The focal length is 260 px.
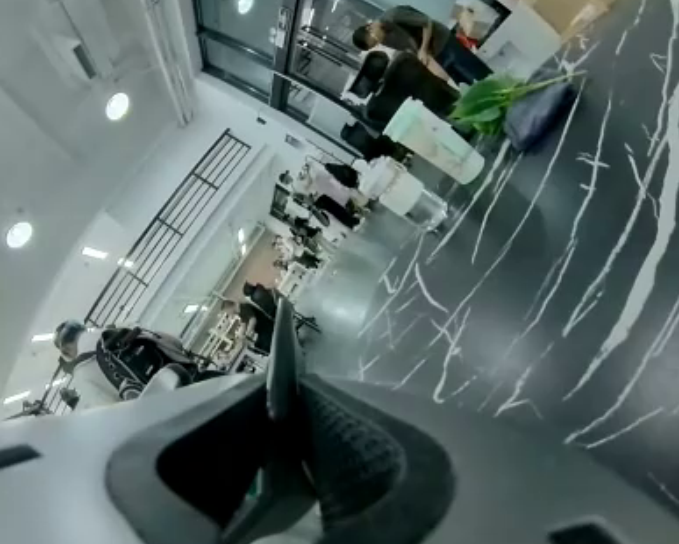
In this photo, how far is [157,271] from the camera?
4.18 metres

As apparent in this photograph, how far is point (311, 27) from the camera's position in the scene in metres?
2.74

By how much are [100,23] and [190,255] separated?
4160 millimetres

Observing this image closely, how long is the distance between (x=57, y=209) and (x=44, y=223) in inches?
13.01

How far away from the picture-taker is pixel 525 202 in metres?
0.33

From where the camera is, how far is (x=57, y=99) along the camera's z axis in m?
1.97

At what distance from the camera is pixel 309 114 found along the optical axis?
4.42m

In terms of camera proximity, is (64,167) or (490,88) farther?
(64,167)

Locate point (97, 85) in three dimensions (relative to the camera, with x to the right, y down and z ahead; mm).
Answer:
(-3730, -2989, 2480)

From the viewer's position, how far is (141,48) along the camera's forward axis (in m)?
2.77

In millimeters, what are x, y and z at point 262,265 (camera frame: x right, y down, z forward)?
(-1563, -112, 5250)

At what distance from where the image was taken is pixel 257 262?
5.22 metres

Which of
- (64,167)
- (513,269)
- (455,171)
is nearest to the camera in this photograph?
(513,269)

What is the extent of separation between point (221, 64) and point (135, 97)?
1.78m

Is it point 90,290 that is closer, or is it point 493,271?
point 493,271

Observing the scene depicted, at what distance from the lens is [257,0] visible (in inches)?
96.24

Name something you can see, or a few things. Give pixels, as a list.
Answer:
- table (623, 237)

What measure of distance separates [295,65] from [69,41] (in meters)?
3.31
